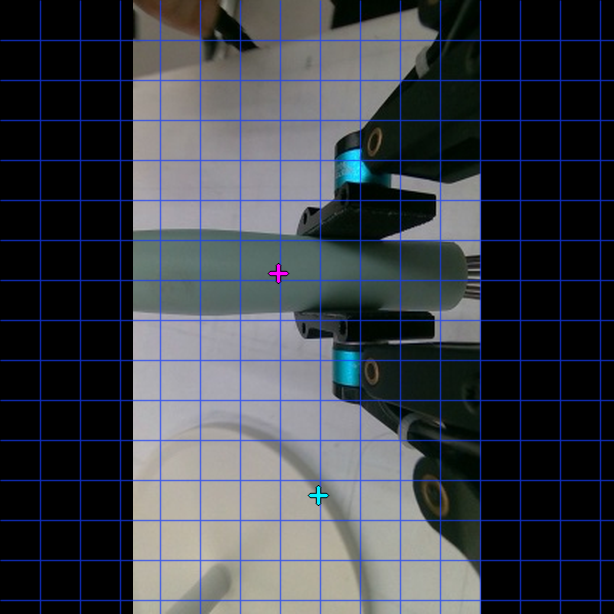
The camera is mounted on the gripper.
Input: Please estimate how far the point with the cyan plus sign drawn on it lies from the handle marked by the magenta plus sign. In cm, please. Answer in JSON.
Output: {"value_cm": 17.4}
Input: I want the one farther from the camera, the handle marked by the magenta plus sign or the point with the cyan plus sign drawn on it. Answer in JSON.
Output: {"value": "point with the cyan plus sign drawn on it"}
